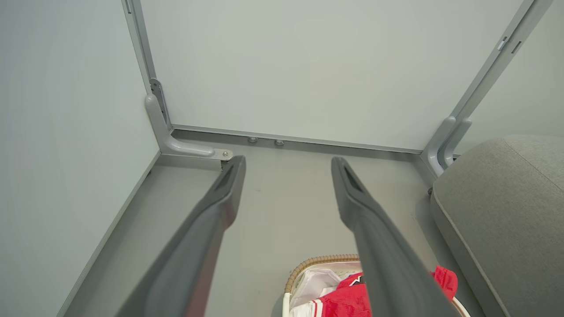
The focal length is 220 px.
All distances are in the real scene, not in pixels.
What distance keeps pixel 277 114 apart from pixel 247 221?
0.375 meters

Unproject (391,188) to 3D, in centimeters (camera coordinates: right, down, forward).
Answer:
(37.7, 12.0, 75.6)

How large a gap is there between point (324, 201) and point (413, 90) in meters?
0.466

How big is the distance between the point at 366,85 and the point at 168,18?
60.9cm

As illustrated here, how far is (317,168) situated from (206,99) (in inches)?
17.26

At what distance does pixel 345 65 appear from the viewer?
65.6cm

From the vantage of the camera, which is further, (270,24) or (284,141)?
(284,141)

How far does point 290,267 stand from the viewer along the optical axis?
0.494 metres

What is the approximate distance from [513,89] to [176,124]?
3.732ft

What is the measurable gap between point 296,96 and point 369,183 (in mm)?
391

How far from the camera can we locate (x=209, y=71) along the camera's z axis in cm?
66.5

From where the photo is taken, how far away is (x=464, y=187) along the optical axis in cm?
51.7

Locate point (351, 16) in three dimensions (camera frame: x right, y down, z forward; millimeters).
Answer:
(181, -366, 562)

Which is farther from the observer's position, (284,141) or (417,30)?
(284,141)

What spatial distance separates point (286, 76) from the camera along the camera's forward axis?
677 millimetres

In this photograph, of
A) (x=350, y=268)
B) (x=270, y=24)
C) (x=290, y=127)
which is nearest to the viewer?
(x=350, y=268)

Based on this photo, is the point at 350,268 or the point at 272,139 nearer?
the point at 350,268

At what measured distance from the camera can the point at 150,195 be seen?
1.915 feet

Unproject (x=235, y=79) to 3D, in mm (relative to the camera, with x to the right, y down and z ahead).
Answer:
(-148, -235, 678)

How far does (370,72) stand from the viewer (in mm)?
671

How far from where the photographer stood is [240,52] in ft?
2.074

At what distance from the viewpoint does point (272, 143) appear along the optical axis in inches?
31.78

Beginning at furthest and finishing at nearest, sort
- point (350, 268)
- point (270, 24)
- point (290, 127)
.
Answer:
point (290, 127)
point (270, 24)
point (350, 268)
